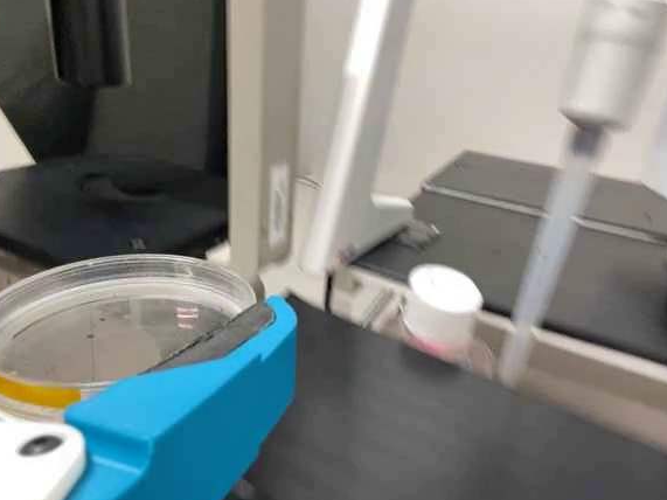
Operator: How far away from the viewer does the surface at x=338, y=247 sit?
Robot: 13.7 in
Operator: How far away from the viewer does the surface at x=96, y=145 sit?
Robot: 37.0 in
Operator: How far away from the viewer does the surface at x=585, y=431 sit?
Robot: 9.3 in
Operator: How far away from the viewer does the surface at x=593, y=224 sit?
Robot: 21.2 in
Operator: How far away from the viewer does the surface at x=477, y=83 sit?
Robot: 35.0 in
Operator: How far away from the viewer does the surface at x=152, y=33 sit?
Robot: 37.7 in
